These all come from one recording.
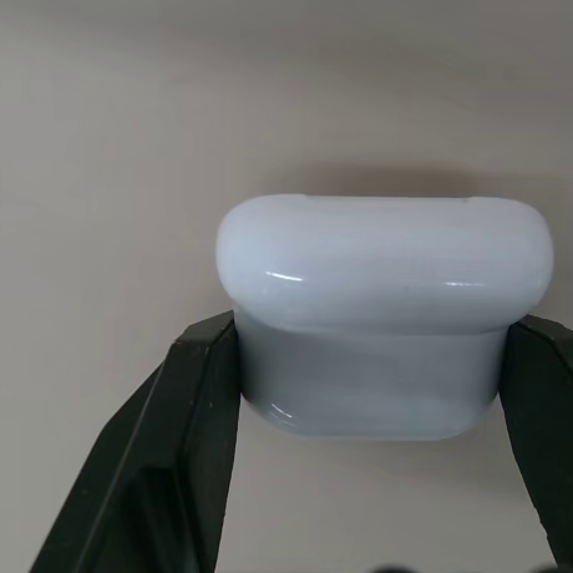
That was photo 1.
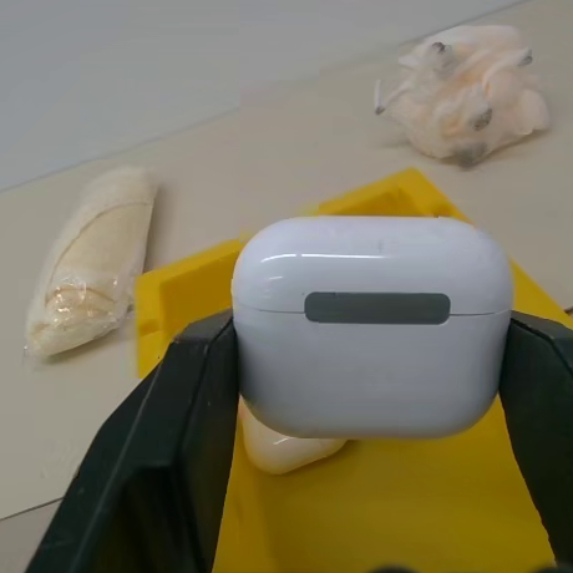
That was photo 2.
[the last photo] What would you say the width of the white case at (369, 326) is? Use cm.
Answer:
About 4.8 cm
